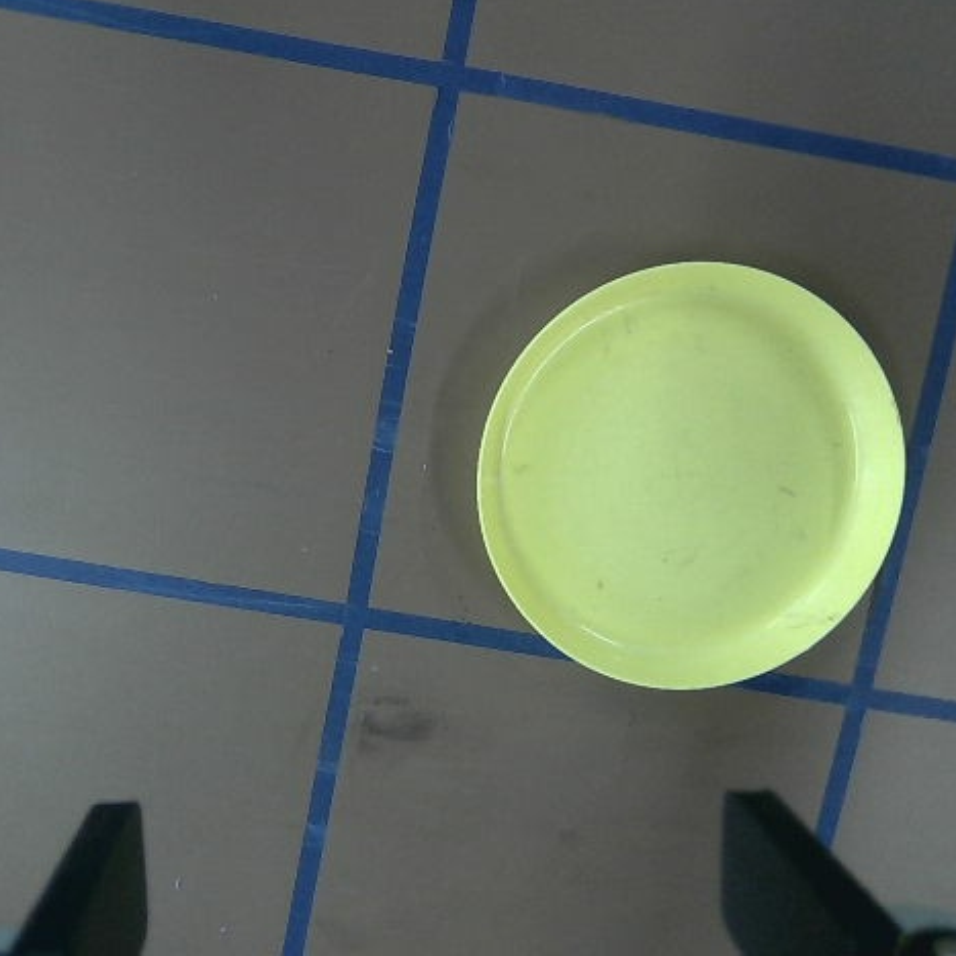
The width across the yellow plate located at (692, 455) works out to 18.2 centimeters.
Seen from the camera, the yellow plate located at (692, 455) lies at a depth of 41.3 centimeters.
